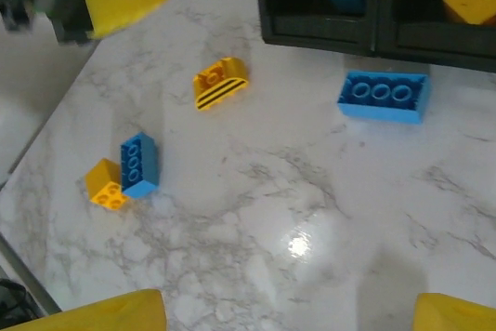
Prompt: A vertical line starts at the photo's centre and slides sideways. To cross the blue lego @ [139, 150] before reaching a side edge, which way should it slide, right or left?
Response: Left.

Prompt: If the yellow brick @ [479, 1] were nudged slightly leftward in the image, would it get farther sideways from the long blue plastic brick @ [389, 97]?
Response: No.

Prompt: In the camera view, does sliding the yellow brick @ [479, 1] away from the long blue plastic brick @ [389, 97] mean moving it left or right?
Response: Right.

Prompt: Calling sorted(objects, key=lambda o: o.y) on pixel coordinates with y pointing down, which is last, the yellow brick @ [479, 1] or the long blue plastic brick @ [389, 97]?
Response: The long blue plastic brick.

